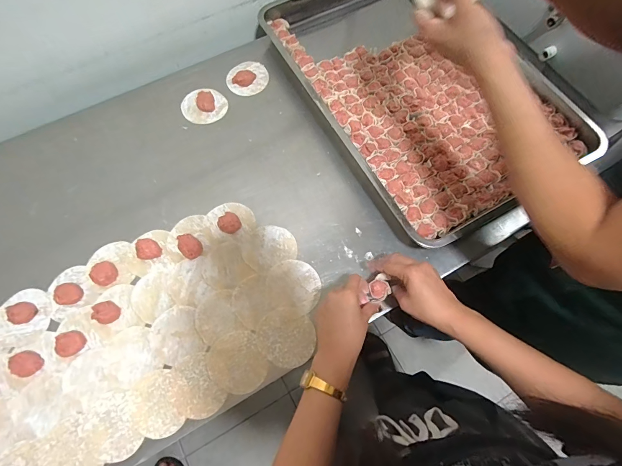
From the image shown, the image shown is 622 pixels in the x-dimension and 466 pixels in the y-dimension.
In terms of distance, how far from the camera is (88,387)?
463 millimetres

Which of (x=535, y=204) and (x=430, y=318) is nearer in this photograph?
(x=535, y=204)

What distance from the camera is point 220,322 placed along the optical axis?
1.629 feet

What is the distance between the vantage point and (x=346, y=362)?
1.296ft

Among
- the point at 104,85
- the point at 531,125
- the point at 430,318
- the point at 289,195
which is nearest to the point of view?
the point at 531,125

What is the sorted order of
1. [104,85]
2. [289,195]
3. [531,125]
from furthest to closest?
[104,85]
[289,195]
[531,125]

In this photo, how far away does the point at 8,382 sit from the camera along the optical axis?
466 mm

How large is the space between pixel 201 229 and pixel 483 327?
0.428 m

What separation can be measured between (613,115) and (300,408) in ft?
2.819

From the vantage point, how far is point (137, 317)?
0.500 metres

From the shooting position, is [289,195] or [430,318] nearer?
[430,318]

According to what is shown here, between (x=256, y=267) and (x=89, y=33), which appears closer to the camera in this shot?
(x=256, y=267)

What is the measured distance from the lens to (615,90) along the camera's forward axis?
0.670 m

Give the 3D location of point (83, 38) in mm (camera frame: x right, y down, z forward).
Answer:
(-415, -355, 606)

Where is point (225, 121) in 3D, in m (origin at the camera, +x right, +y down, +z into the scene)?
(-0.161, -0.212, 0.627)

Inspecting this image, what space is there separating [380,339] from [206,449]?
0.700m

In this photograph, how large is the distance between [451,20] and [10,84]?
2.338ft

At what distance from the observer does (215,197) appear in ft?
1.881

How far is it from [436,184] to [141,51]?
0.628 m

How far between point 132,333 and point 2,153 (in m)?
0.437

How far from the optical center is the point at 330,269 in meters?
0.526

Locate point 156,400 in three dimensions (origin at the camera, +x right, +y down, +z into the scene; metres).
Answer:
(-0.214, 0.231, 0.458)

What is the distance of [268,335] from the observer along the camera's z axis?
49.0 centimetres
